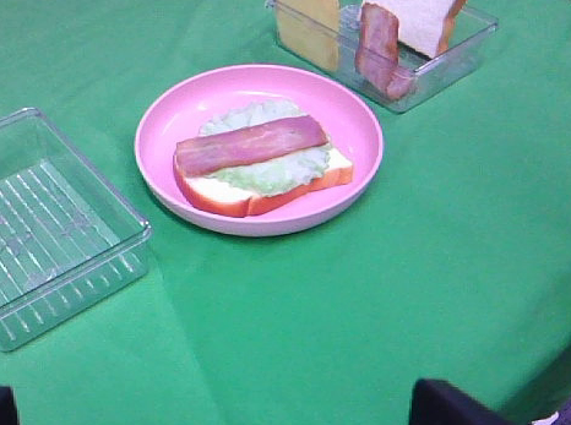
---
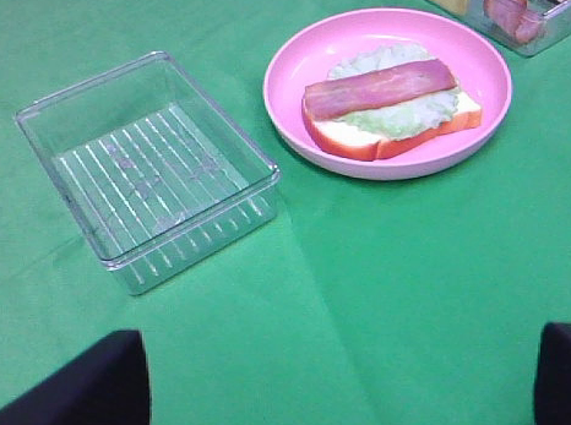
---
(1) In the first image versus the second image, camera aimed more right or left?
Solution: Right.
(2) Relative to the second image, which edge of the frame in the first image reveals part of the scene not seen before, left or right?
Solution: Right.
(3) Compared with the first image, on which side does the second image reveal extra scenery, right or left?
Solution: Left.
